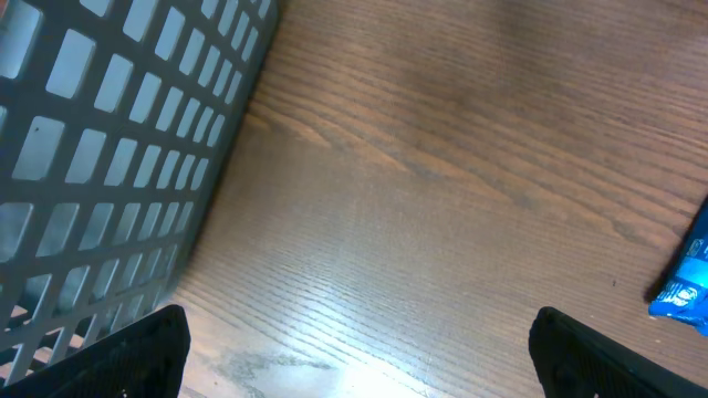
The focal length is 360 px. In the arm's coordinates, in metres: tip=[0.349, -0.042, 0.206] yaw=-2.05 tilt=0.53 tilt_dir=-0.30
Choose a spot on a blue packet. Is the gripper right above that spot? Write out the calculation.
Blue packet: at (679, 303)
Spot straight below the gripper: (380, 255)
Offset right in the picture ≈ 0.225 m
Offset up in the picture ≈ -0.030 m
Picture right, in the arm's axes = (cos(yaw), sin(yaw)) = (cos(-2.05), sin(-2.05)) = (-0.461, -0.887)
Picture up, in the arm's axes = (-sin(yaw), cos(yaw)) = (0.887, -0.461)
Move = offset right * picture right + offset up * picture up = 0.225 * (-0.461, -0.887) + (-0.030) * (0.887, -0.461) = (-0.130, -0.186) m
Goal = tip + move = (0.349, -0.042) + (-0.130, -0.186) = (0.219, -0.228) m
Distance to move = sqrt((-0.130)^2 + (-0.186)^2) = 0.227 m
Lined up (within 0.02 m)? 0.227 >= 0.02, so no
